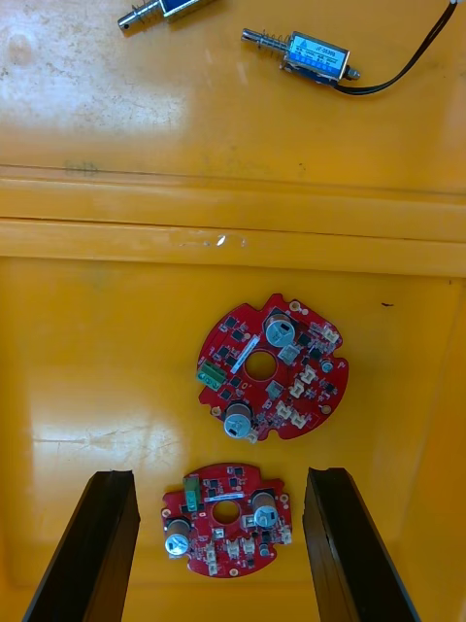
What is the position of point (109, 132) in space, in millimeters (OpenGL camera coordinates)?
(-60, 89, -200)

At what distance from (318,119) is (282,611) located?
355 mm

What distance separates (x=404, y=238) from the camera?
0.158 m

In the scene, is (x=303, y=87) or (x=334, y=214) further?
(x=303, y=87)

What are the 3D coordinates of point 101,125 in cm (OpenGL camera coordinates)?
(-6.4, 9.2, -19.9)

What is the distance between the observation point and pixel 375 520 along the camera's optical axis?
28.9cm

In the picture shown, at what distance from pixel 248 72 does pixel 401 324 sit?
0.172 metres

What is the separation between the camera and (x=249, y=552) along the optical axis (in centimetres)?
27.3

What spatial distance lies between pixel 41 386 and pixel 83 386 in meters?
0.026

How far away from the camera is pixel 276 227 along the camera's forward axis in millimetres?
154

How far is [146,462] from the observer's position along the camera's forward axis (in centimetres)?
26.2

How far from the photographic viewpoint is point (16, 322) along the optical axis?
228 millimetres

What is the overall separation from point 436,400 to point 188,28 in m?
0.270

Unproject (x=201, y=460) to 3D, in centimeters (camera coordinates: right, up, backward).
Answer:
(-1.5, -11.0, -26.3)

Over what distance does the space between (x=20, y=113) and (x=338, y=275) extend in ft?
0.640

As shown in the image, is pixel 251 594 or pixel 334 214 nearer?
pixel 334 214

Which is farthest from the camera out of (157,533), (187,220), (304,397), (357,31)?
(157,533)

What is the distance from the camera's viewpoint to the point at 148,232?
0.153 meters

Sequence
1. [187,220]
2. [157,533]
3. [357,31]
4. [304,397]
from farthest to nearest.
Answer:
[157,533] > [304,397] > [357,31] > [187,220]

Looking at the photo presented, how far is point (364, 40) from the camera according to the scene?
0.630ft

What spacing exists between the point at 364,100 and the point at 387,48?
26 mm

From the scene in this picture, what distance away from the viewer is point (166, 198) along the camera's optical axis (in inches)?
5.90

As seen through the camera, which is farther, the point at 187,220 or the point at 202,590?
the point at 202,590
